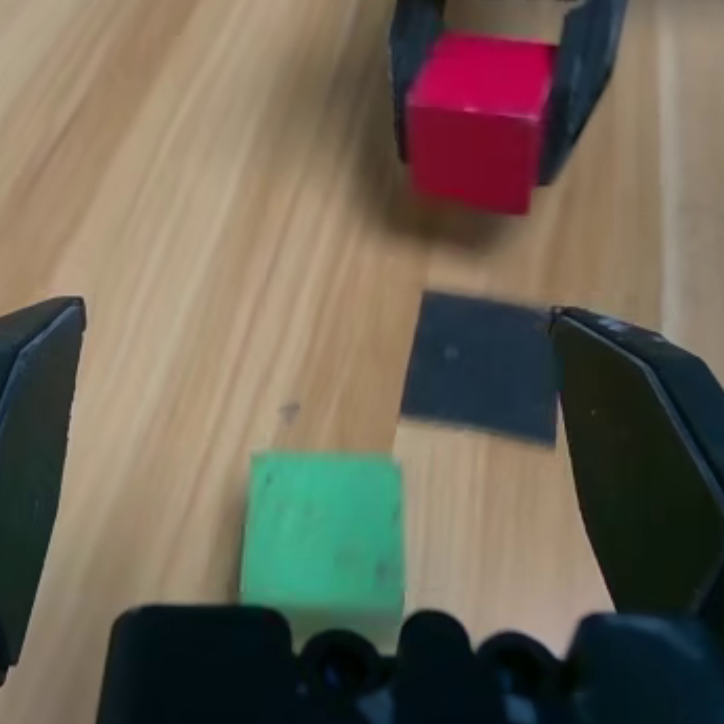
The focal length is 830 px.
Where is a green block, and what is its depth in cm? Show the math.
Location: (326, 563)
Opposite edges: (245, 547), (404, 551)
Span in the image = √((404 - 245)² + (551 - 547)²) = 159 px
True span ≈ 3.8 cm
Depth = focal length × true span / span in the image = 830 × 3.8 / 159 = 19.8 cm
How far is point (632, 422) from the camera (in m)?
0.098
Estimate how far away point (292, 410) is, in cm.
27.0
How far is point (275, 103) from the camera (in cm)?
36.6
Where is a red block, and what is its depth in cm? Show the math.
Location: (479, 95)
Opposite edges: (464, 202), (488, 35)
Span in the image = √((488 - 464)² + (202 - 35)²) = 169 px
True span ≈ 5.7 cm
Depth = focal length × true span / span in the image = 830 × 5.7 / 169 = 28.0 cm
